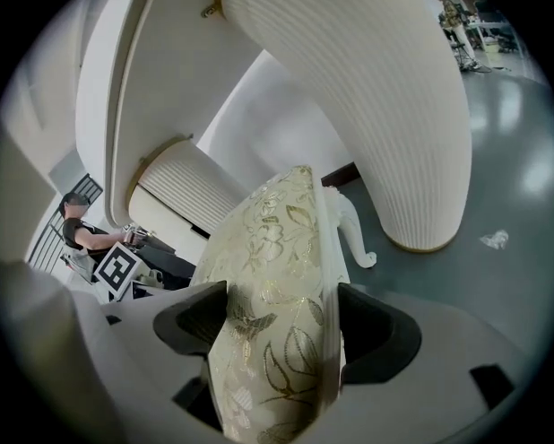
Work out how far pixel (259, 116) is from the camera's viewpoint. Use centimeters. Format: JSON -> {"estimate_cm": 54.6}
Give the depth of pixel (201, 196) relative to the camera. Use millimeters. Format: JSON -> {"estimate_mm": 424}
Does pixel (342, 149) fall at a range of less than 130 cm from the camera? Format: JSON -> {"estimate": true}
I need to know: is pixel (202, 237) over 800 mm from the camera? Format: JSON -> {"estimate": false}
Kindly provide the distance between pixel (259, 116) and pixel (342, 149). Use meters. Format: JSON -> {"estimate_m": 0.442}
